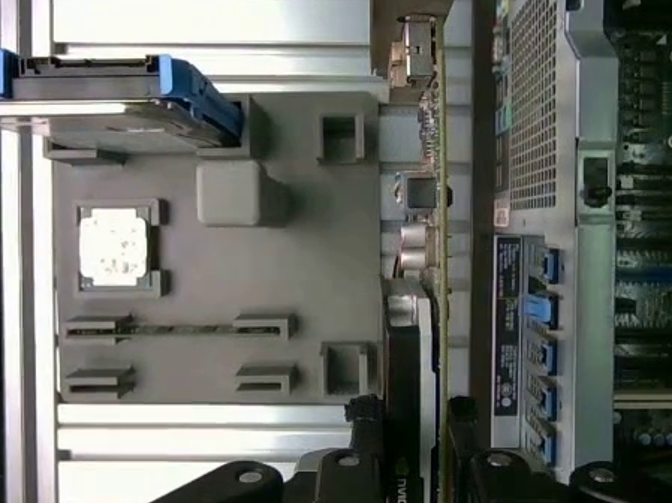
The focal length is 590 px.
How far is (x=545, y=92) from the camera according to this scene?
269 millimetres

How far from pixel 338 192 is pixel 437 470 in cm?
27.5

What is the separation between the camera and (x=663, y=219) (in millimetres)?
369

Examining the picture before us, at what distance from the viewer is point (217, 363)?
0.408 m

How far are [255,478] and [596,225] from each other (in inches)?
7.10

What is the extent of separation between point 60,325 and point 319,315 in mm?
165

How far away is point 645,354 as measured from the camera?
0.375m

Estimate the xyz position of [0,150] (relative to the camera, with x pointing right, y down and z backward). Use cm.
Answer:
(-22.9, -7.0, -41.8)

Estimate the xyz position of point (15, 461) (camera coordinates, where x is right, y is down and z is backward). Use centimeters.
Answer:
(-22.2, 14.6, -42.7)

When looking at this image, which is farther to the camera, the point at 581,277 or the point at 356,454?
the point at 581,277

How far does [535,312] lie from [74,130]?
0.794 feet

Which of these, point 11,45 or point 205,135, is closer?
point 205,135

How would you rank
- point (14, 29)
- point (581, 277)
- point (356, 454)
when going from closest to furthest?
point (356, 454)
point (581, 277)
point (14, 29)

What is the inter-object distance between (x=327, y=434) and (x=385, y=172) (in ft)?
0.606

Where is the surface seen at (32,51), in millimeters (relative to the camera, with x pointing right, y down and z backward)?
(-207, -137, -413)

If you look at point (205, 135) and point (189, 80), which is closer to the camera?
point (189, 80)

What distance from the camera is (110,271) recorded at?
394mm

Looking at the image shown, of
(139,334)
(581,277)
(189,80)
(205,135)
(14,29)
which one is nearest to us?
(581,277)

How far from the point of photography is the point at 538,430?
0.349 metres

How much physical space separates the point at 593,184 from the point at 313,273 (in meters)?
0.214

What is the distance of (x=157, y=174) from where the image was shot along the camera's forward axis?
0.405 meters

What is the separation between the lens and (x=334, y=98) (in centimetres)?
39.5

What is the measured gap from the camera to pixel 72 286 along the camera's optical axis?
1.310ft
